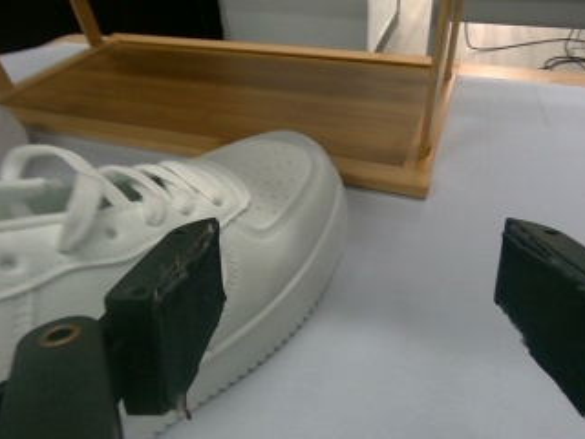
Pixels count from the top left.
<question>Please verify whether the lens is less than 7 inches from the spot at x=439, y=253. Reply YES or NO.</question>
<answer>NO</answer>
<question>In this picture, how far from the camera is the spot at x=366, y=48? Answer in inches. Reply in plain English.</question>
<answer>That's 70.0 inches.</answer>
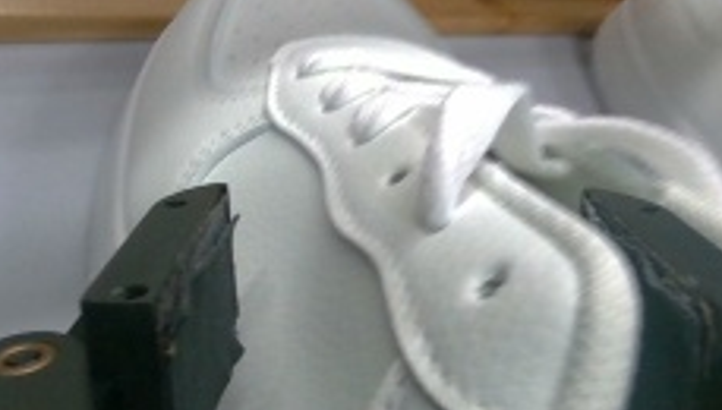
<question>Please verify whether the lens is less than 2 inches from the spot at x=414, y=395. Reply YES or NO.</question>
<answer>NO</answer>
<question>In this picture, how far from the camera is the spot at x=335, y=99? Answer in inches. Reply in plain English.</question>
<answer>That's 5.3 inches.</answer>
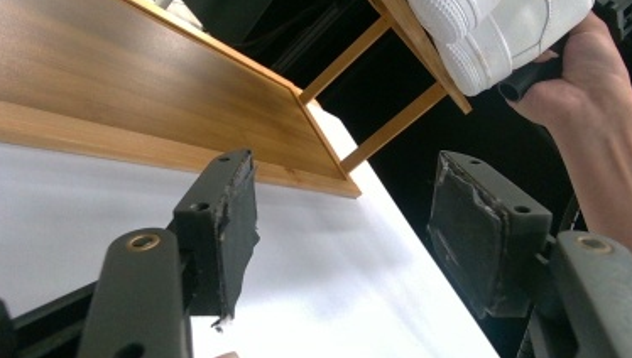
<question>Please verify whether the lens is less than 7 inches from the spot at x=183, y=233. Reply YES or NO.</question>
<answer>YES</answer>
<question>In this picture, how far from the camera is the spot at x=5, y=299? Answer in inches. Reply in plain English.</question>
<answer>That's 5.7 inches.</answer>
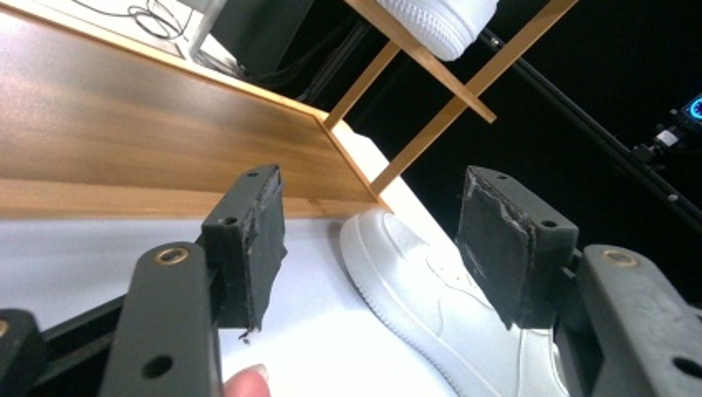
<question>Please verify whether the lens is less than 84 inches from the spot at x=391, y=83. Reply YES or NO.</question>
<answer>YES</answer>
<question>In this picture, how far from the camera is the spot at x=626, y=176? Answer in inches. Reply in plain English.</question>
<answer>That's 41.6 inches.</answer>
